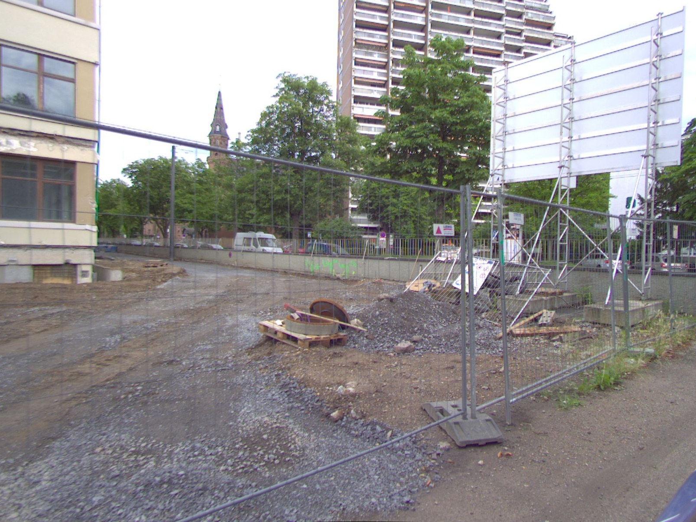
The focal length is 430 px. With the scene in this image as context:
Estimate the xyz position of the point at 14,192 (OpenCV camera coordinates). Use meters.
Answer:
(-13.40, -2.65, 17.81)

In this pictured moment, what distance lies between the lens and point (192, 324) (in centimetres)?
832

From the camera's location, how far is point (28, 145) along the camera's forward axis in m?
17.8

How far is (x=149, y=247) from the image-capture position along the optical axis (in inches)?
1753

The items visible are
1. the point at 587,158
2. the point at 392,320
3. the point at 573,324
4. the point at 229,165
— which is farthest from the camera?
the point at 229,165

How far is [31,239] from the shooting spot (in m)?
18.0

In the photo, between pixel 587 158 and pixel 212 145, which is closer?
pixel 212 145

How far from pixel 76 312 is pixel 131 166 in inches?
2022

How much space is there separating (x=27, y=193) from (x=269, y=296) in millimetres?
12359

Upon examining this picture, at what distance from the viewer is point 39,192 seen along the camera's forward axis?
18.3m

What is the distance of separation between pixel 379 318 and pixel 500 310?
433cm

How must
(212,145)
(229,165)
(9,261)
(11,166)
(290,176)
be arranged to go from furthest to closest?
(229,165), (290,176), (11,166), (9,261), (212,145)

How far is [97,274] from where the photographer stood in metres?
22.6

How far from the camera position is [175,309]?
1016 centimetres

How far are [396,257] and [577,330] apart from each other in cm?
4144

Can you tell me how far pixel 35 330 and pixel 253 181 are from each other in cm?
2161

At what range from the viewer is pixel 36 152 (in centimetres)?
1793

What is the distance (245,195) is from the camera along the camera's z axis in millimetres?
28456

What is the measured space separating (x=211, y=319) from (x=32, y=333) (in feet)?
9.31

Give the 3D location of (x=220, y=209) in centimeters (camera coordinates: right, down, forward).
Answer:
(-1140, -448, 3907)

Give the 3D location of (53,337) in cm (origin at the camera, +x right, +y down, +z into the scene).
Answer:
(-464, 116, 699)

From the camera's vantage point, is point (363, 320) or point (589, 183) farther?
point (589, 183)

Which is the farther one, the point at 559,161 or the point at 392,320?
the point at 559,161
